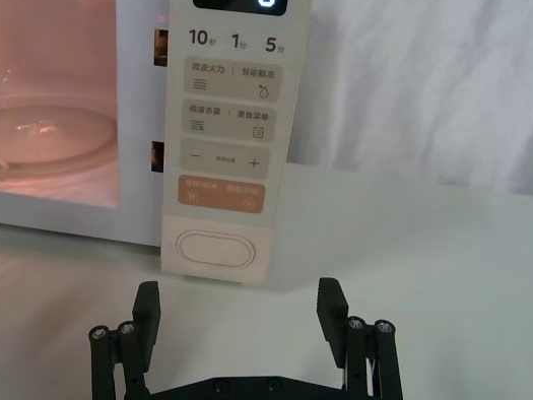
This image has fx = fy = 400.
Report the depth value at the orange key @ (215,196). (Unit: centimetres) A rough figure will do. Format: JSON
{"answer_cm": 27}
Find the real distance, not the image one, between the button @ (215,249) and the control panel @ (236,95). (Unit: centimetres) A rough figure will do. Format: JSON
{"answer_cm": 12}
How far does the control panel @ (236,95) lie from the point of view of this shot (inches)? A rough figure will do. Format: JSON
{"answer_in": 10}
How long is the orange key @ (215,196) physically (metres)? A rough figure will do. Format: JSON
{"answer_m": 0.06}
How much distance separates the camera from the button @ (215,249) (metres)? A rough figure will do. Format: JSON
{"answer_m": 0.29}
